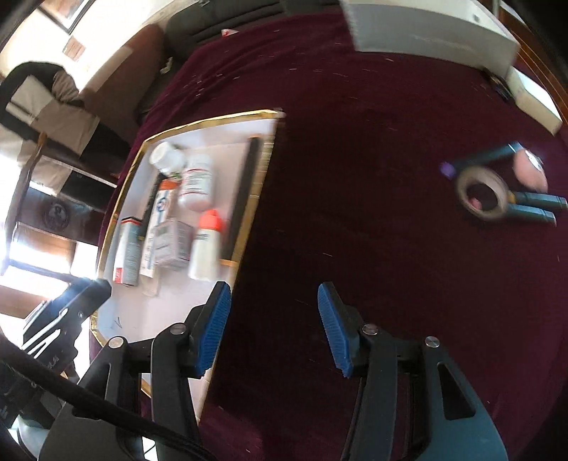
How far from the camera would you say the maroon tablecloth near 355,177 is? In cm, please. Return JSON. Answer: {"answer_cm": 19.8}
Please report the distance between the lens and the point at 97,316. In cm, please. Return JSON. Answer: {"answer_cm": 22.3}
For this photo, is the point at 157,361 or the point at 264,331 closer to the camera? Return JSON. Answer: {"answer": "point at 157,361"}
So how far away from us is the point at 253,334 in this picture? In cm, please. Return JSON. Answer: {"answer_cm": 19.0}
farther from camera: the point at 435,152 or the point at 250,78? Return JSON. Answer: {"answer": "point at 250,78"}
